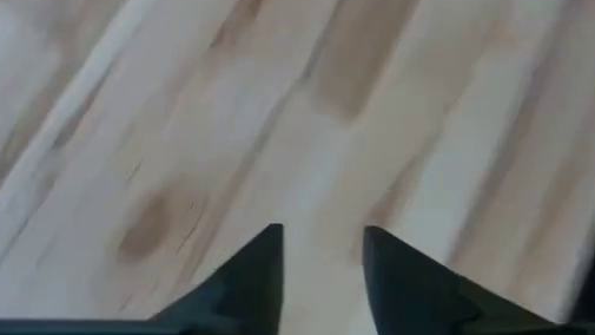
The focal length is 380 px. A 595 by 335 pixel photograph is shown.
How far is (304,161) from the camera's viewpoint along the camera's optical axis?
20.2cm

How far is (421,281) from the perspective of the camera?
0.236ft

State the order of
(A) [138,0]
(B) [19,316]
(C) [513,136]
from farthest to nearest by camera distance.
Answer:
(C) [513,136] > (A) [138,0] > (B) [19,316]

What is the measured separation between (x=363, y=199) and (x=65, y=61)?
6.37 inches

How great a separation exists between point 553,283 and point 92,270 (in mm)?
266

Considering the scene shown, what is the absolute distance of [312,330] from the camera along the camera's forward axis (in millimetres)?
197

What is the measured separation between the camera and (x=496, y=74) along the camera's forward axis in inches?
9.35

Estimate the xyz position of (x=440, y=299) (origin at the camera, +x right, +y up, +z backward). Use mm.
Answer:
(25, -23, -65)

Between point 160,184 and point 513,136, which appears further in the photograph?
point 513,136

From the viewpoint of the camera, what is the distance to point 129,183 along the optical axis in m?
0.179

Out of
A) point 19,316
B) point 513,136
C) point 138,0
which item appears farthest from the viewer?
point 513,136

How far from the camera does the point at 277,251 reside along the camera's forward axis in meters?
0.087

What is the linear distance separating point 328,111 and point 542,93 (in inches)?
5.79

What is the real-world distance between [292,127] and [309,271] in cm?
7.6

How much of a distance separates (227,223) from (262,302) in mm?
127

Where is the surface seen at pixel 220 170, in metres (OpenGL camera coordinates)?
(-0.038, -0.002, -0.191)

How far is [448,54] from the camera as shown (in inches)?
9.03

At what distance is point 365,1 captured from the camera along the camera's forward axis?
218 millimetres

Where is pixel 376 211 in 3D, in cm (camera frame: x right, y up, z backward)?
(4.4, -2.5, -21.1)

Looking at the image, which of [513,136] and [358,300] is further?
[513,136]

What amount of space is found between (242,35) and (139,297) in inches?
5.46

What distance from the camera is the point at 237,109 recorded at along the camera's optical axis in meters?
0.195
